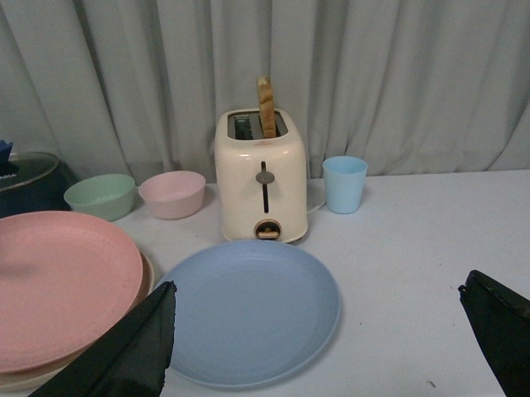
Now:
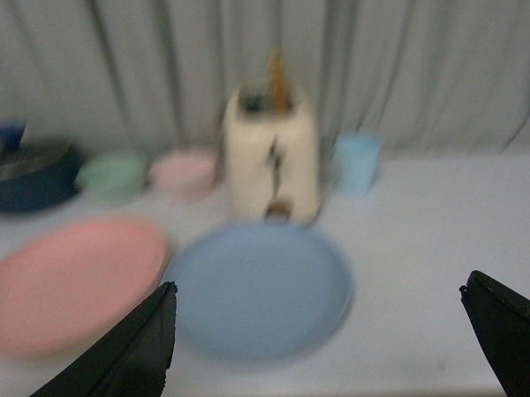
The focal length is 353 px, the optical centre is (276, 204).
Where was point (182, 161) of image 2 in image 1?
[172, 180]
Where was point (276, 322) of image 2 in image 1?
[266, 341]
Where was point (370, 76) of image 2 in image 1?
[358, 100]
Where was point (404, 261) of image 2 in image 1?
[392, 280]
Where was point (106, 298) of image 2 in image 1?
[91, 317]
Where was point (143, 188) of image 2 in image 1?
[132, 206]
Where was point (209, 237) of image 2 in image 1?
[198, 256]
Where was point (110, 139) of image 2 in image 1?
[100, 157]
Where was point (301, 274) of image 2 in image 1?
[290, 293]
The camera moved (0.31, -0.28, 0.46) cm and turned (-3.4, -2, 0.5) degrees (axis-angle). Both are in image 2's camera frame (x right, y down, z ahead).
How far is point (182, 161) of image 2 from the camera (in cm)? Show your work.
In image 1: (172, 180)
Lens distortion: small
Without the rotation = (172, 180) rotated by (3.4, 2, -0.5) degrees = (184, 160)
Parallax in x = 184 - 182 = 2 px, too small to triangulate
Estimated depth: about 67.8 cm
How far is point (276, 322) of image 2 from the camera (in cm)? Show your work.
In image 1: (266, 341)
Lens distortion: small
Without the rotation = (266, 341) rotated by (3.4, 2, -0.5) degrees = (279, 317)
Parallax in y = 317 - 322 = -5 px, too small to triangulate
Estimated depth: about 39.3 cm
